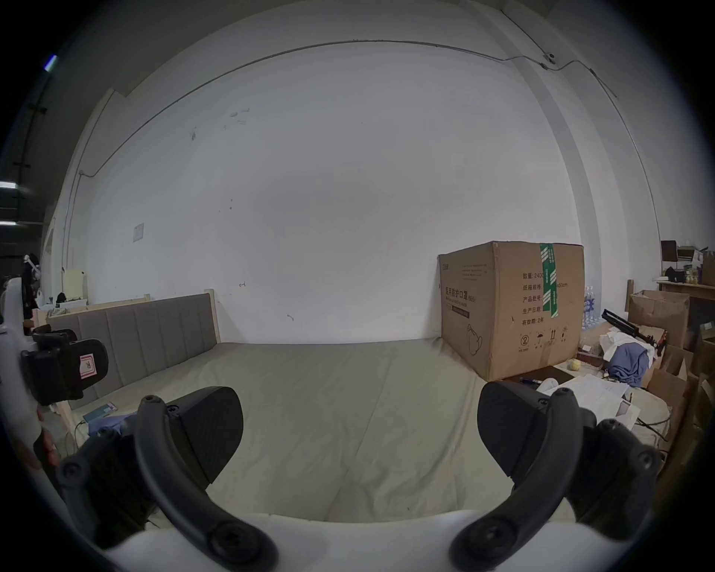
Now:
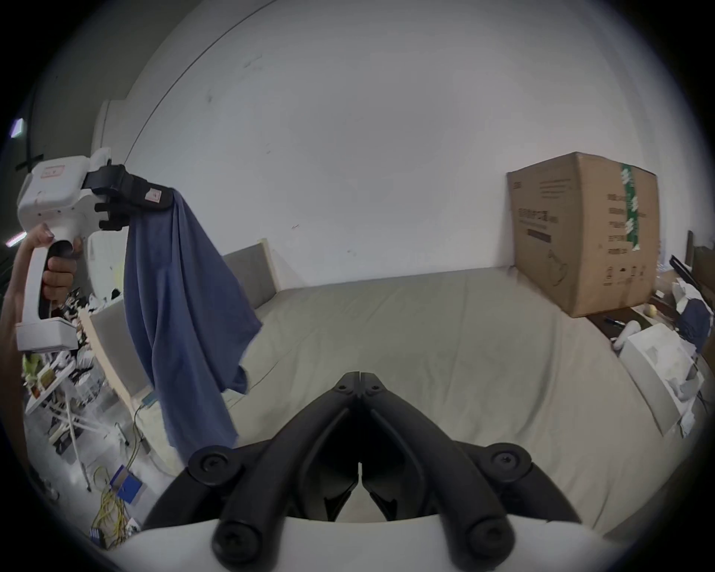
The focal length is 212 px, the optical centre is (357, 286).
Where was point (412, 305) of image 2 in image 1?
[339, 371]
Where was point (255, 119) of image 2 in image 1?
[228, 171]
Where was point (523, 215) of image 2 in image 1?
[449, 293]
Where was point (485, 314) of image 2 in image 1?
[404, 381]
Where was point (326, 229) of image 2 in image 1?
[270, 292]
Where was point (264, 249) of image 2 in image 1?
[210, 300]
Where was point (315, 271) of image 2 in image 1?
[255, 329]
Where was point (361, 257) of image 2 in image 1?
[299, 323]
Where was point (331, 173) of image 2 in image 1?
[283, 240]
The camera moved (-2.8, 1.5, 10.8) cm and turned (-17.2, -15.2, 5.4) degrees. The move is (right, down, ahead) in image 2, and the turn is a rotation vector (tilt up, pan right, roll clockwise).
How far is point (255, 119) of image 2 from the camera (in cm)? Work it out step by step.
Match in image 1: (228, 171)
Lens distortion: too large to triangulate
Depth ≈ 106.1 cm
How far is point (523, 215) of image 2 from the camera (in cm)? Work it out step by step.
Match in image 1: (449, 293)
Lens distortion: too large to triangulate
Depth ≈ 75.0 cm
